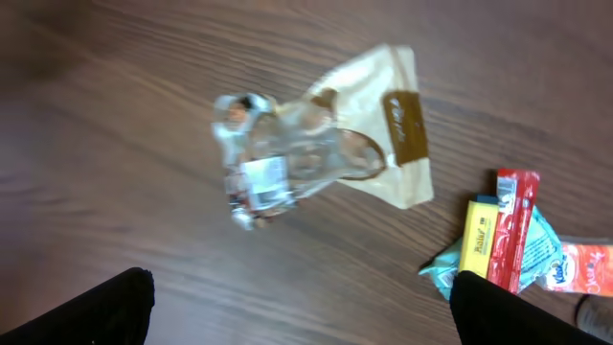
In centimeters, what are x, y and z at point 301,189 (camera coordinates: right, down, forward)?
(-0.2, 1.7, 30.2)

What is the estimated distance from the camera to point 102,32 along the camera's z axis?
32.9cm

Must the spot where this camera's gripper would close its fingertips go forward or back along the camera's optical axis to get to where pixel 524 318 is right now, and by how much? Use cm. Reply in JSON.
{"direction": "back", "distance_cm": 3.0}

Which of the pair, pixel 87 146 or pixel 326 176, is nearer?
pixel 326 176

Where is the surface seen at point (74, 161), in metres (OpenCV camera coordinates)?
(-0.254, -0.011, 0.341)

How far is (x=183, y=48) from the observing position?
32.6cm

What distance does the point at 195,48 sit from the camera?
32.5 centimetres

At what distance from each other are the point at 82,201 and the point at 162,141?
0.379ft

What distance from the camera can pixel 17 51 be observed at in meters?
0.335

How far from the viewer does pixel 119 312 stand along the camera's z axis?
79 millimetres

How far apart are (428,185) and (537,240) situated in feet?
0.354

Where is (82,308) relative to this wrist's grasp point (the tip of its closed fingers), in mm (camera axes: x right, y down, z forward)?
(-48, -5, -27)

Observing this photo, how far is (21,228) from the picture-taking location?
0.350 metres

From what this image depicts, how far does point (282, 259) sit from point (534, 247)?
0.247 meters

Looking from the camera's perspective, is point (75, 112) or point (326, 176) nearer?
point (326, 176)

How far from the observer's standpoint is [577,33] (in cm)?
30.6

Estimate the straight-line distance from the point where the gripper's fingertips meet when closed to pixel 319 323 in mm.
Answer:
281

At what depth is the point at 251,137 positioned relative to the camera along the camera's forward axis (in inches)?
11.75

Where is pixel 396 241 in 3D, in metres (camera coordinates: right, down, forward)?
(0.098, 0.075, 0.330)

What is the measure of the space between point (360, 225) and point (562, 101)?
240mm

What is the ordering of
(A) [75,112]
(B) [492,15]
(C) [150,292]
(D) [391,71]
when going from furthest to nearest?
1. (A) [75,112]
2. (B) [492,15]
3. (D) [391,71]
4. (C) [150,292]

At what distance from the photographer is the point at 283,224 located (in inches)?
13.18

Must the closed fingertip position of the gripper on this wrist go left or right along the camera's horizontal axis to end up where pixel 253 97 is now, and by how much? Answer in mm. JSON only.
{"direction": "left", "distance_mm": 47}

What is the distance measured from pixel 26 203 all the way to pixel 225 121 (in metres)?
0.258

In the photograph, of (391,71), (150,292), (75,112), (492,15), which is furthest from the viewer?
(75,112)

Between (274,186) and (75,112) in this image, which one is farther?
(75,112)

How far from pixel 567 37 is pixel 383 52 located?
0.191 meters
